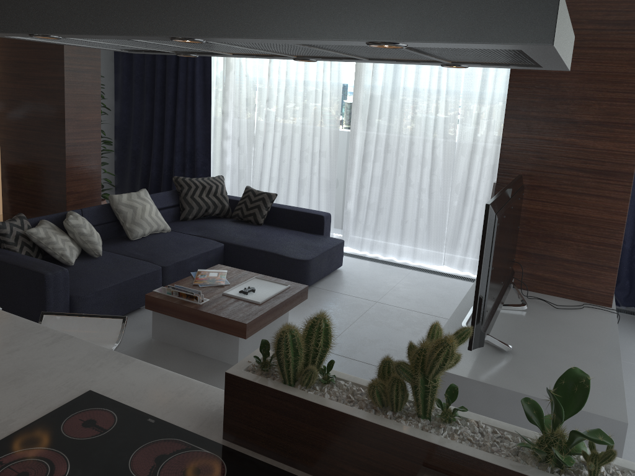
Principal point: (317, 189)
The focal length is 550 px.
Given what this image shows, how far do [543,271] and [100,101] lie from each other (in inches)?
185

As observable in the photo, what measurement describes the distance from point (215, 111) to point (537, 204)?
428 centimetres

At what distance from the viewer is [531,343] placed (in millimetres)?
2877

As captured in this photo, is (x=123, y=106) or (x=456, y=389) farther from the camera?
(x=123, y=106)

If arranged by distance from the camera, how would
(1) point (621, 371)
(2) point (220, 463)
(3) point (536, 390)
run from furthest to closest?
(1) point (621, 371) → (3) point (536, 390) → (2) point (220, 463)

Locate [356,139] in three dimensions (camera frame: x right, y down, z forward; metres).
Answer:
(0.42, -0.53, 5.91)

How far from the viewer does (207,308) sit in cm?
346

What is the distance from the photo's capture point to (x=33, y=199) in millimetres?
5900

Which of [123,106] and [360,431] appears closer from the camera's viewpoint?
[360,431]

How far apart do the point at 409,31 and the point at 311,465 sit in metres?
1.18

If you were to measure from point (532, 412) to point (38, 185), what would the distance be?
578 centimetres

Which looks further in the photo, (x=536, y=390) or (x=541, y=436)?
(x=536, y=390)

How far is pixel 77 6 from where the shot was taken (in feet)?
2.93

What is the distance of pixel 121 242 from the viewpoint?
4793 mm

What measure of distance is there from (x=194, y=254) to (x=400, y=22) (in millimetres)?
4246

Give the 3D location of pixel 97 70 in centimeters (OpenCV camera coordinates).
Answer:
(-233, -125, 579)

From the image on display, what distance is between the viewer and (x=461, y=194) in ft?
18.1

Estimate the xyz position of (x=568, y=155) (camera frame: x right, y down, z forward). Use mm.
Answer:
(1590, -215, 3471)

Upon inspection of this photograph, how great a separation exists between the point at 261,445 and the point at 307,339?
1.02 feet

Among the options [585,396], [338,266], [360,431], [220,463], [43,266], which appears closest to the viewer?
[585,396]

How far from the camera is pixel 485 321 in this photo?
2674 mm

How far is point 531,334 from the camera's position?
2994mm

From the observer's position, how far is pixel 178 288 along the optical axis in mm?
3610
